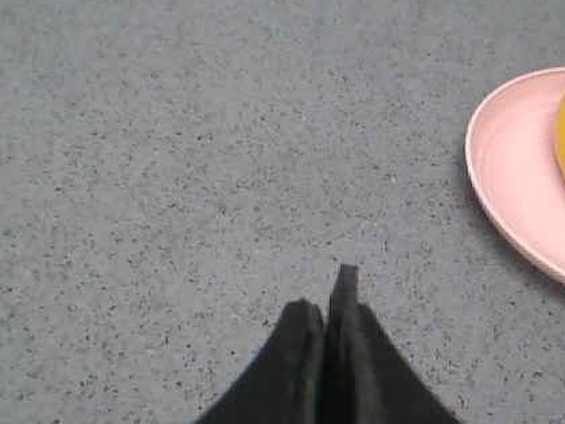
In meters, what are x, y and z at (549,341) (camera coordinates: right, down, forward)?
(0.137, 0.067, 0.333)

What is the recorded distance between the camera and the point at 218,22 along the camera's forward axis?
523 mm

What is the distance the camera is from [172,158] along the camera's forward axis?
0.42 m

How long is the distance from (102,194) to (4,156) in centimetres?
7.2

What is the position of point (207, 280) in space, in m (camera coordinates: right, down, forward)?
(-0.040, 0.037, 0.360)

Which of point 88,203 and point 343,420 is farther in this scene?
point 88,203

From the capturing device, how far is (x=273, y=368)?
0.321ft

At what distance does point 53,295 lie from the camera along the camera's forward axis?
1.168 feet

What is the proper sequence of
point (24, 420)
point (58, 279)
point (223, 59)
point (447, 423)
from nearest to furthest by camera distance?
point (447, 423) → point (24, 420) → point (58, 279) → point (223, 59)

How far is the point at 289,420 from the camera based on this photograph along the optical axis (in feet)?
0.27

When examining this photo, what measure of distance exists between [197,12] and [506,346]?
1.159 feet

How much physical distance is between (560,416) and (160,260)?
0.22 meters

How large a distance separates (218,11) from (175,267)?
25.3 centimetres

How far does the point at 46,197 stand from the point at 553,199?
303 mm

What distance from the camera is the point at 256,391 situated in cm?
9.0

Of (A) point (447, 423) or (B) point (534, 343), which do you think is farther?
(B) point (534, 343)

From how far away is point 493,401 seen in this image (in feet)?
1.02

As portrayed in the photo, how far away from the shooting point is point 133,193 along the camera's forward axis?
40.2cm

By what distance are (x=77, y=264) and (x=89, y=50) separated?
0.20 m

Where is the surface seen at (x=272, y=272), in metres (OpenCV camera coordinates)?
(-0.005, 0.033, 0.362)

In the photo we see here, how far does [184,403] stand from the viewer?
1.031 feet

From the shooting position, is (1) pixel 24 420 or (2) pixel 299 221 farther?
(2) pixel 299 221

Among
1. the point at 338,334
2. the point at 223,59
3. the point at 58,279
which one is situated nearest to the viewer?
the point at 338,334
